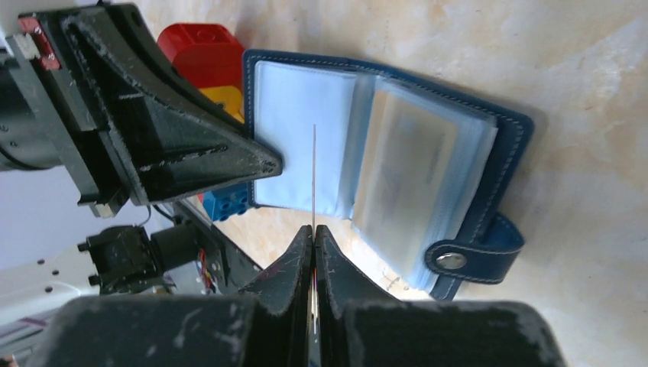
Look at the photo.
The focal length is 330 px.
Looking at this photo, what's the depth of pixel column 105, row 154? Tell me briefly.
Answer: Pixel column 105, row 154 has a depth from the camera of 17.1 centimeters.
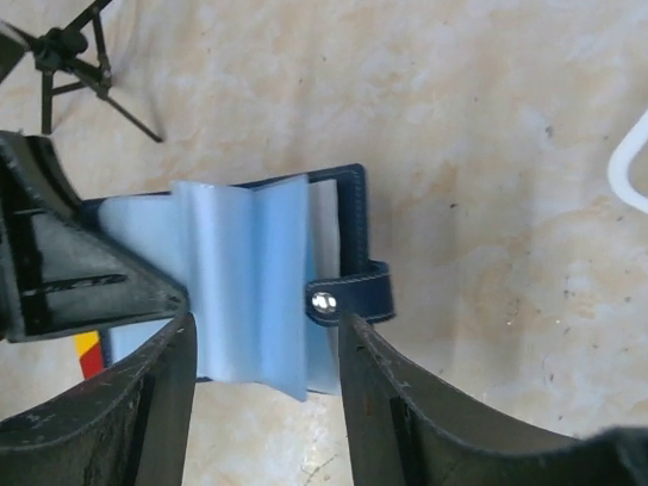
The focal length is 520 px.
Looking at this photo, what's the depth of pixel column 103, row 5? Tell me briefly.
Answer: Pixel column 103, row 5 has a depth from the camera of 46.1 centimeters.
